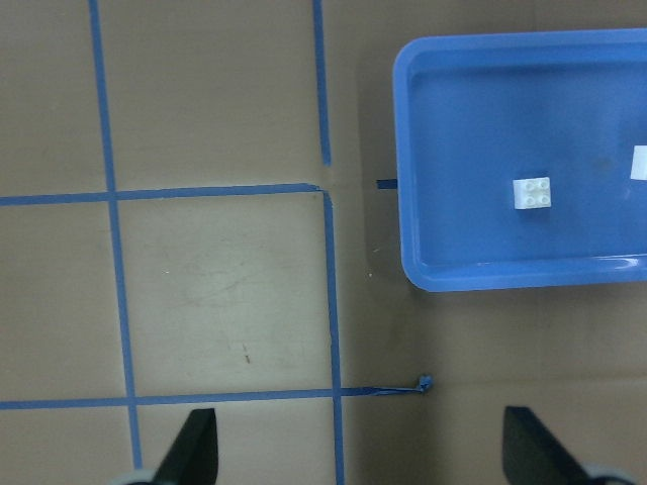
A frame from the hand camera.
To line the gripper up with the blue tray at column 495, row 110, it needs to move 7 inches to the right.
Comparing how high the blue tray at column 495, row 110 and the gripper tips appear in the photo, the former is higher.
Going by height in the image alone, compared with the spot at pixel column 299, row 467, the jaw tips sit higher.
